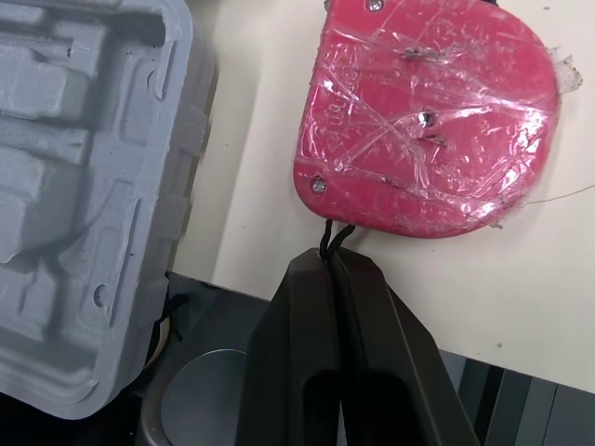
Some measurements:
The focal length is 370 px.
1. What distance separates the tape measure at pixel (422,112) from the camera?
Its depth is about 3.3 inches.
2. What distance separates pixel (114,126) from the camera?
Its depth is about 4.5 inches.
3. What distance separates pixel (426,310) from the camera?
Its depth is about 3.7 inches.
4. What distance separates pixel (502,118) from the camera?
Its depth is about 3.2 inches.
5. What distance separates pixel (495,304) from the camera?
Its depth is about 3.6 inches.
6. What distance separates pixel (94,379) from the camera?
Its depth is about 3.8 inches.
